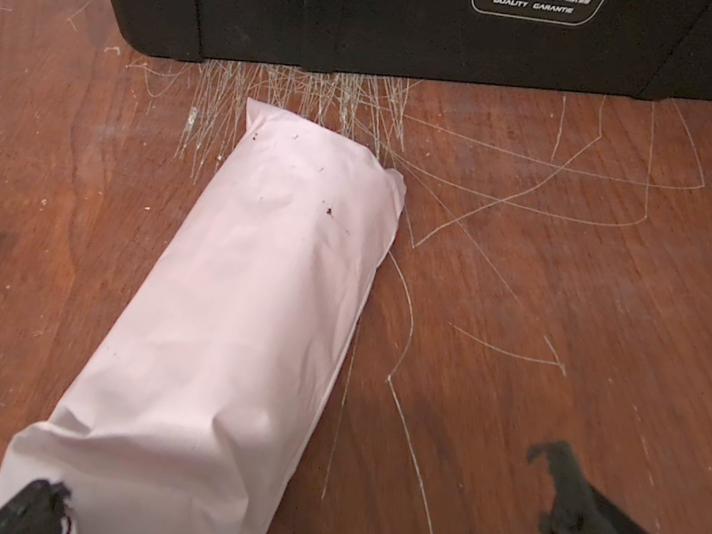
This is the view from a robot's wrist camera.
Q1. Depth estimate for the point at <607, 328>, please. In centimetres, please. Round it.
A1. 20 cm

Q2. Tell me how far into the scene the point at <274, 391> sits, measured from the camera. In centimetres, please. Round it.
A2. 13 cm

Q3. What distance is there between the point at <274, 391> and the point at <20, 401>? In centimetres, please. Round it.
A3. 9 cm

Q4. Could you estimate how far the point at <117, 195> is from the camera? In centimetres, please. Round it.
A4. 20 cm

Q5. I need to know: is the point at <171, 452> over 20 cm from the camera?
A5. no

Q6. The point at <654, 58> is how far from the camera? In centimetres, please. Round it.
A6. 25 cm

